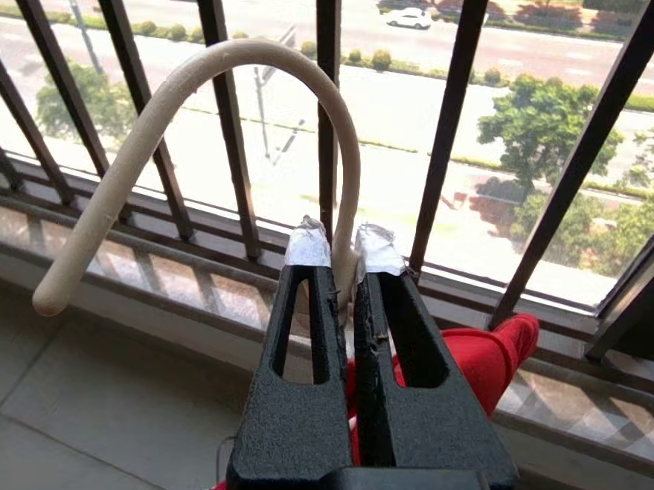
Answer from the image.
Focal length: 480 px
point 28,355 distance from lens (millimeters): 1047
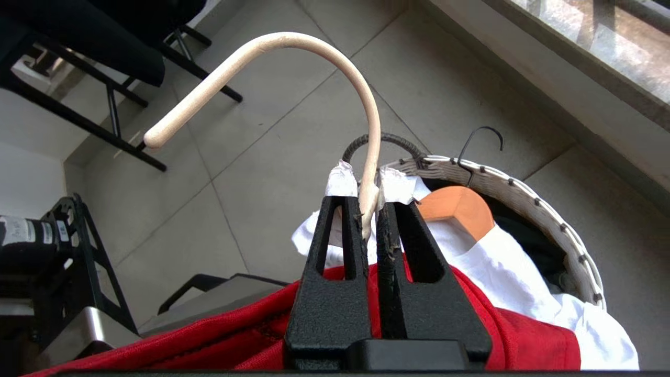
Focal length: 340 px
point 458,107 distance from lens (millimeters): 863
